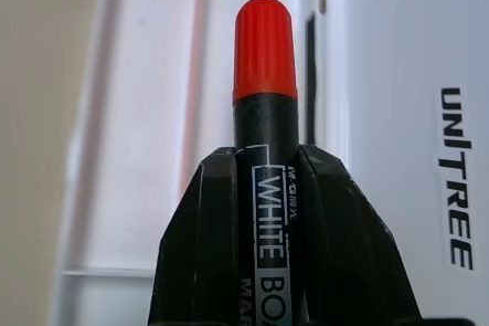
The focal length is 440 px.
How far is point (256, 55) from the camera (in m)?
0.120
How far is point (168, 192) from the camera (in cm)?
16.1
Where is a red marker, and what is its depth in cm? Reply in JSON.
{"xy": [263, 82], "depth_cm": 11.6}
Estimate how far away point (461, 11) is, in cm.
13.7
